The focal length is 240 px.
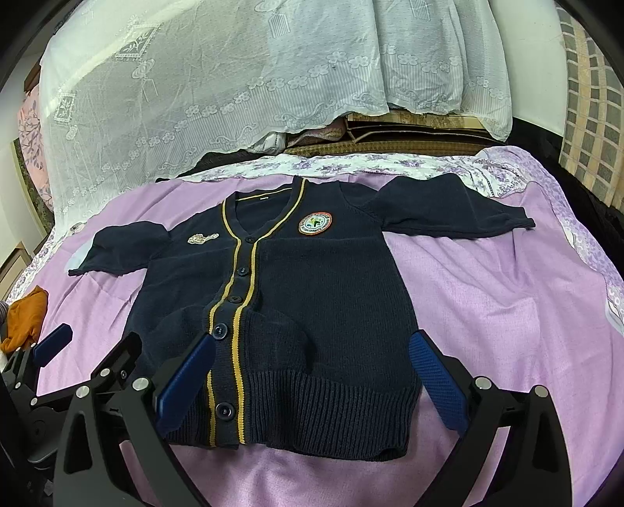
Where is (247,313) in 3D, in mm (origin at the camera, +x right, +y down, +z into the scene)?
(-55, 40, 192)

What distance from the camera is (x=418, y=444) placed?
12.7cm

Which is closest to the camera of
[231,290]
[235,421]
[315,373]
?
[235,421]

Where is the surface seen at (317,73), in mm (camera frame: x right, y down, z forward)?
(10, -494, 478)

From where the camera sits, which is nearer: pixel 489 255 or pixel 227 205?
pixel 489 255

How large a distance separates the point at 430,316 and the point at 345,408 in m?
0.117

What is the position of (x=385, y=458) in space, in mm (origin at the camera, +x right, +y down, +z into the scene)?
(48, 131, 120)

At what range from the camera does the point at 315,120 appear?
566mm

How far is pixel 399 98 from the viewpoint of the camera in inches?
19.38

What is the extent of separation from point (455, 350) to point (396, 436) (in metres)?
0.092

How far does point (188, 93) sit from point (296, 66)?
34.0cm

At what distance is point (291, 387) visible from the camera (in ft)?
0.504

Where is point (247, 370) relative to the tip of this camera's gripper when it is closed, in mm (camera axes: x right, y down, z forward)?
(-49, 40, 31)

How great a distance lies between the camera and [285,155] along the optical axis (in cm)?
55.6

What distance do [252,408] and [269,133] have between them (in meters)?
0.675

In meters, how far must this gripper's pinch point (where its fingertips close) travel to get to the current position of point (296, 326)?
0.076

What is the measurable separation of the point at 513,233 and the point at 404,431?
31.1 cm

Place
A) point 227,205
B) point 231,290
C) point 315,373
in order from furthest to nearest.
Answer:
1. point 227,205
2. point 231,290
3. point 315,373

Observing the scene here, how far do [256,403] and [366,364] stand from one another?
0.089 meters

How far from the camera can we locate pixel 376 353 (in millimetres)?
183

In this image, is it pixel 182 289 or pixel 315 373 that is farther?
pixel 182 289

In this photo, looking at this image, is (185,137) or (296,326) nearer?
(296,326)

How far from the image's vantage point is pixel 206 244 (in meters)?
0.313

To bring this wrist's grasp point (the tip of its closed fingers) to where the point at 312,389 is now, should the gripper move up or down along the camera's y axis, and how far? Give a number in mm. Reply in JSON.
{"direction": "down", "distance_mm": 49}

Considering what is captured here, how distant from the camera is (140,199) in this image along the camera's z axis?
52.2 cm

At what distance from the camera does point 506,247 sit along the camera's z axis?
0.830 feet

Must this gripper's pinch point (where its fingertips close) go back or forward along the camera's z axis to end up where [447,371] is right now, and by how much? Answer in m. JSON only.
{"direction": "back", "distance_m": 0.051}
